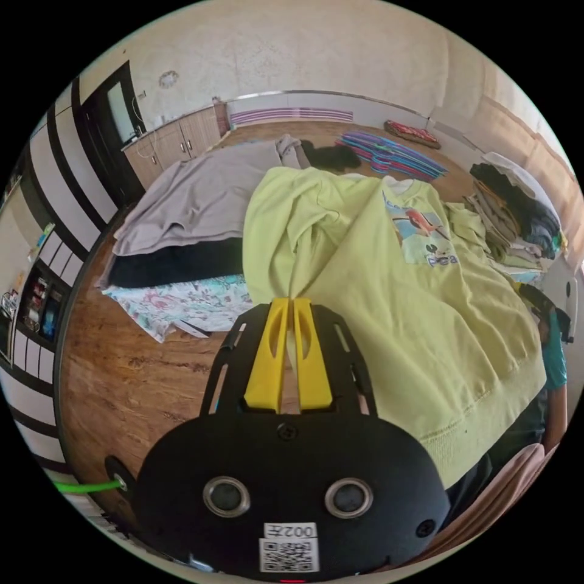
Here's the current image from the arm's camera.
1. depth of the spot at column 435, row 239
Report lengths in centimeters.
approx. 25 centimeters
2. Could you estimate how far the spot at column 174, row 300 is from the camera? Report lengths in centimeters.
approx. 34 centimeters
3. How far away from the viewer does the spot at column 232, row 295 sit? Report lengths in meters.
approx. 0.34 meters
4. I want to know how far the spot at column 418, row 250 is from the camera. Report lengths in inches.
approx. 9 inches
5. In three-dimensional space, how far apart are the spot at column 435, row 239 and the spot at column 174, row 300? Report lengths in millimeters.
approx. 562 millimeters
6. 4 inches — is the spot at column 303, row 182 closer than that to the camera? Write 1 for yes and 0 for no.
0
